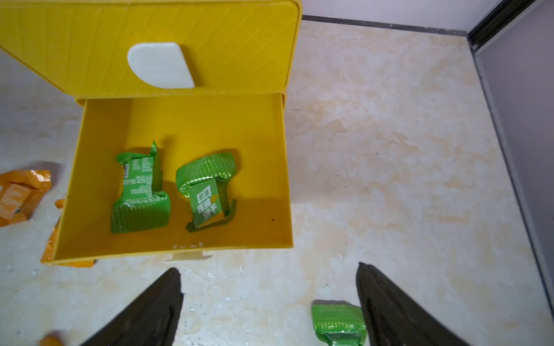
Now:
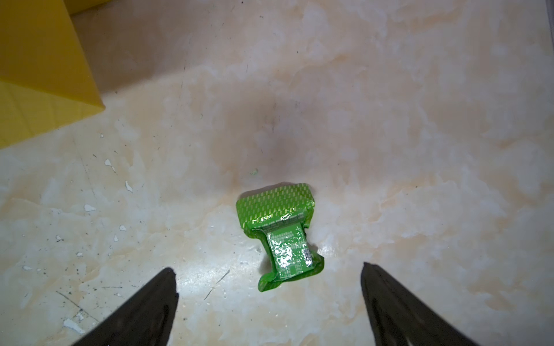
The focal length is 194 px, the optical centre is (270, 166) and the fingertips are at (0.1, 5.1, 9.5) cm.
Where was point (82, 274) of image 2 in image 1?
[188, 327]
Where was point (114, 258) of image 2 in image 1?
[214, 322]
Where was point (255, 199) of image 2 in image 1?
[325, 308]
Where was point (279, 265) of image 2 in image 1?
out of view
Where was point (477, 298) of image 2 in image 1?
out of view
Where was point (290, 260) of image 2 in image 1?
out of view
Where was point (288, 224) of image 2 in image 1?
[347, 338]
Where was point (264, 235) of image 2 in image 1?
[330, 342]
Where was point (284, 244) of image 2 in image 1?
out of view
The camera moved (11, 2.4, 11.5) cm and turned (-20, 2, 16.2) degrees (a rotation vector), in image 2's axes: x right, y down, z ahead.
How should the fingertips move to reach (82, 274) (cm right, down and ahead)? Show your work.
Same point in image 1: (188, 327)
Lens distortion: small
With the camera's turn undone = (188, 327) rotated by (20, -2, -16.2) degrees = (228, 250)
Disparity in x = 228 - 82 = 146 px
Pixels from centre = 228 - 270 = -42 px
Depth = (focal length × move right - pixels from centre × move ahead) / disparity = (194 × 11 - (-42) × 11.5) / 146 = (2134 - (-483)) / 146 = 2617 / 146 = 17.9 cm
Right of the camera ≈ -17.3 cm
Down from the camera ≈ 9.3 cm
Offset = (right, down, depth) - fingertips = (-17.3, 9.3, 17.9) - (0.1, 5.1, 9.5) = (-17.4, 4.2, 8.4) cm
Between the fingers? no
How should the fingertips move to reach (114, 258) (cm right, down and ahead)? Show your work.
Same point in image 1: (214, 322)
Lens distortion: small
With the camera's turn undone = (214, 322) rotated by (20, -2, -16.2) degrees = (247, 241)
Disparity in x = 247 - 114 = 133 px
Pixels from centre = 247 - 270 = -23 px
Depth = (focal length × move right - pixels from centre × move ahead) / disparity = (194 × 11 - (-23) × 11.5) / 133 = (2134 - (-264.5)) / 133 = 2398.5 / 133 = 18.0 cm
Right of the camera ≈ -14.4 cm
Down from the camera ≈ 8.0 cm
Offset = (right, down, depth) - fingertips = (-14.4, 8.0, 18.0) - (0.1, 5.1, 9.5) = (-14.5, 2.9, 8.5) cm
Between the fingers? no
